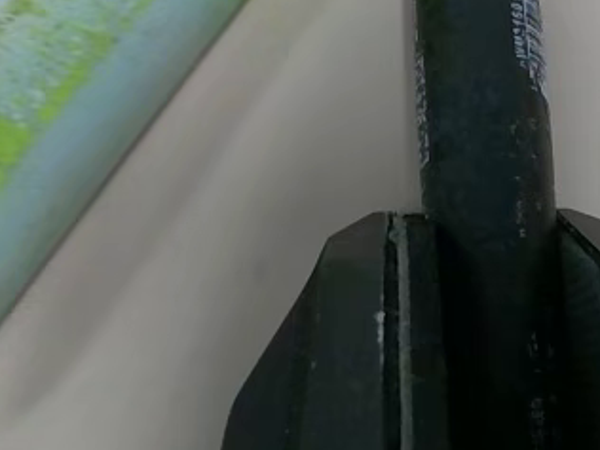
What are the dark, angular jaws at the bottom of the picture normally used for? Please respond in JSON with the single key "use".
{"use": "gripping and holding objects"}

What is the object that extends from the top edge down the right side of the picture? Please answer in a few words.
A dark cylindrical object, resembling a marker

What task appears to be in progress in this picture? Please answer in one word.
Grasping

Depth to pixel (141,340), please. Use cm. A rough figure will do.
10

